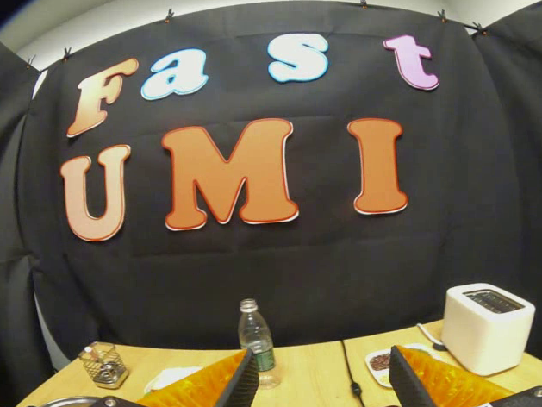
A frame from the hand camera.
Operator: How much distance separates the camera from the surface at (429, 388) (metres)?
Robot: 0.076
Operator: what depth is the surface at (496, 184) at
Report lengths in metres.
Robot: 0.686
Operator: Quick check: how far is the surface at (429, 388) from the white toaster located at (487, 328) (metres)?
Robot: 0.401
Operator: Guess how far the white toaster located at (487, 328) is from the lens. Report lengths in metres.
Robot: 0.309
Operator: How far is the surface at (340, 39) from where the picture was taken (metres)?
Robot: 0.744
